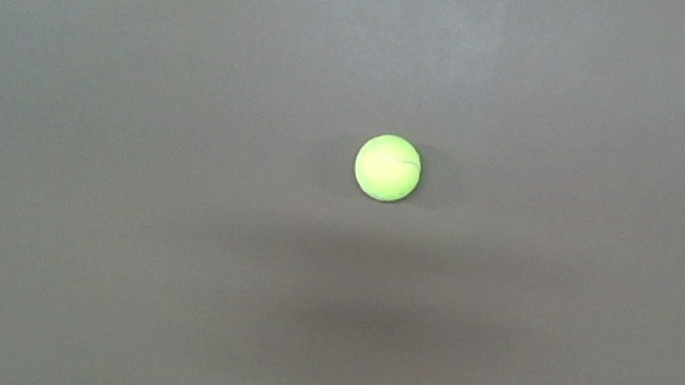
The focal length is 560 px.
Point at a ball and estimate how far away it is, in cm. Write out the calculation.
Position in the image: (388, 164)
Edge pixels: (364, 145), (412, 192)
Size in the image = sqrt((412 - 364)^2 + (192 - 145)^2) = 67 px
Actual size ≈ 6.6 cm
Depth = focal length * actual size / size in the image = 560 * 6.6 / 67 = 55.2 cm
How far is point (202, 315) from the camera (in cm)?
63.0
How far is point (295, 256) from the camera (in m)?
0.618
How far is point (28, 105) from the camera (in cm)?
59.9
